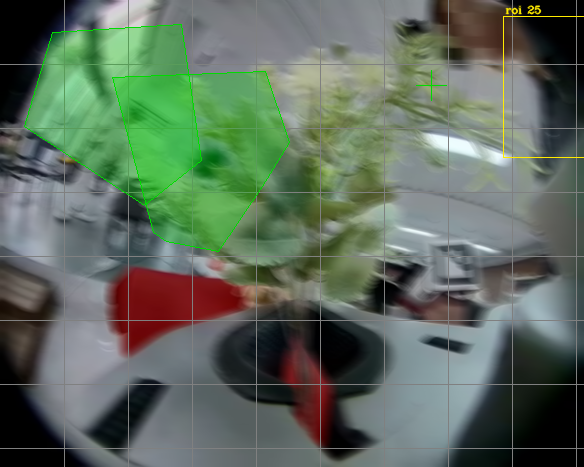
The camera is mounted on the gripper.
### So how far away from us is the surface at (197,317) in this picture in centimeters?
Approx. 28.1 cm.

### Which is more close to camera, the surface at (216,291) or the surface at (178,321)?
The surface at (178,321).

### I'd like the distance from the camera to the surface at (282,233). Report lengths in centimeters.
Approx. 9.3 cm.

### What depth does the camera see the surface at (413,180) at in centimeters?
Approx. 198.2 cm.

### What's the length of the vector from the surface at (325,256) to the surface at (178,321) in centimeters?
Approx. 37.5 cm.

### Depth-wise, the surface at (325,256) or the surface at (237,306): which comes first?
The surface at (325,256).

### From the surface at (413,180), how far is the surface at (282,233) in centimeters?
Approx. 307.4 cm.

